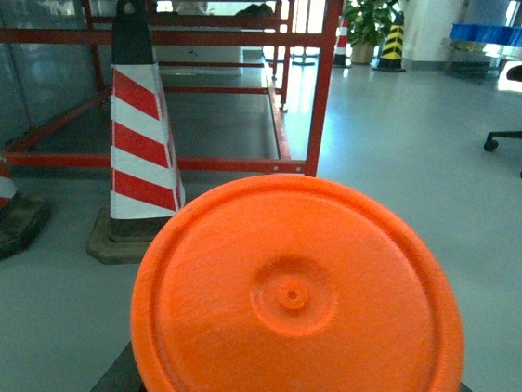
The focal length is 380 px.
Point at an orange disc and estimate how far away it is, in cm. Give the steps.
Location: (341, 308)
Opposite edges: (132, 309), (456, 309)
Size in the image = 456 - 132 = 324 px
True size ≈ 5.5 cm
Depth = focal length · true size / size in the image = 380 · 5.5 / 324 = 6.5 cm
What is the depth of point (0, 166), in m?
1.143
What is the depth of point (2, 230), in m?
1.099
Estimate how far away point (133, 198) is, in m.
1.072
